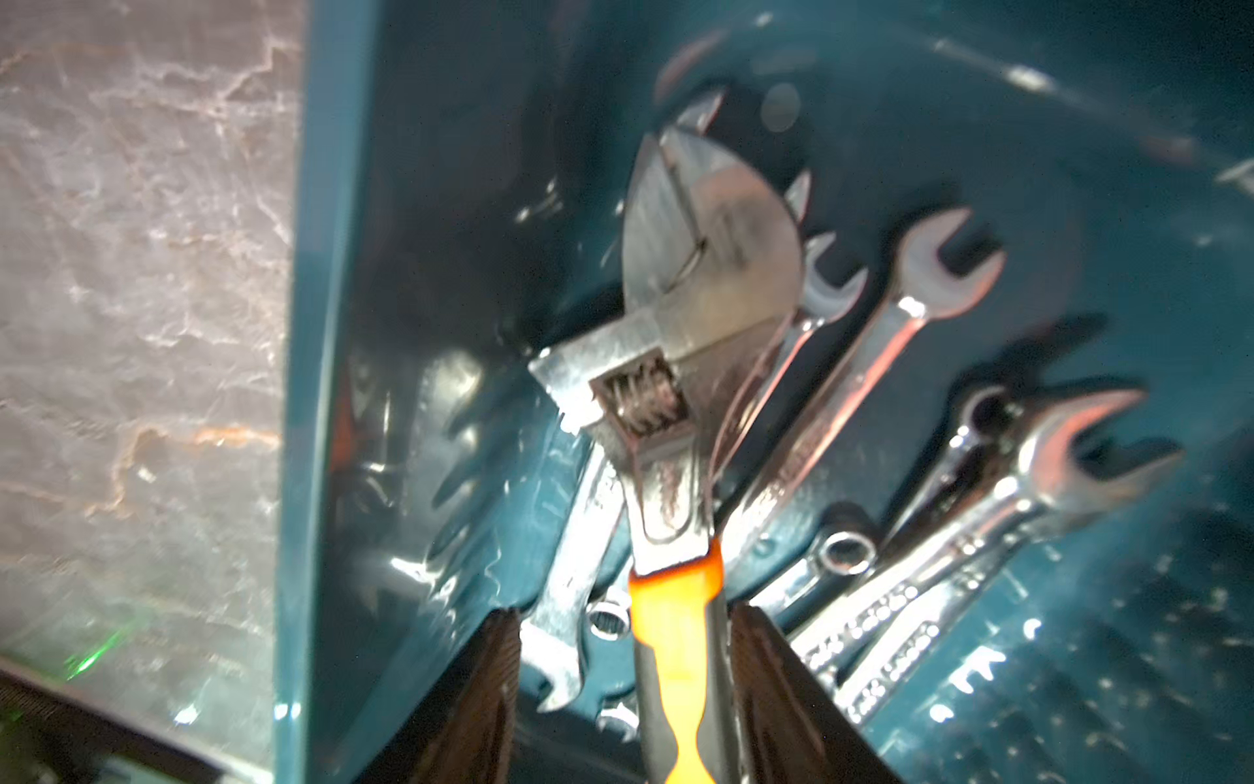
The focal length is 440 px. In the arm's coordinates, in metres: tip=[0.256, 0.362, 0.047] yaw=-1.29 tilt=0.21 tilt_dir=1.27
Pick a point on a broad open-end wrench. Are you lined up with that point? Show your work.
Broad open-end wrench: pixel (925, 295)
Where the gripper would land: (622, 634)
Error right in the image ≈ 0.057 m
Error up in the image ≈ 0.066 m
Image right, in the arm's axes = (cos(yaw), sin(yaw)) = (cos(-1.29), sin(-1.29)) = (0.277, -0.961)
Image up, in the arm's axes = (-sin(yaw), cos(yaw)) = (0.961, 0.277)
Move = error right × image right + error up × image up = 0.057 × (0.277, -0.961) + 0.066 × (0.961, 0.277) = (0.079, -0.036) m
Target = tip + move = (0.256, 0.362) + (0.079, -0.036) = (0.335, 0.326) m
Distance to move = √(0.079² + (-0.036)²) = 0.087 m
Lined up (within 0.02 m)? 0.087 ≥ 0.02, so no
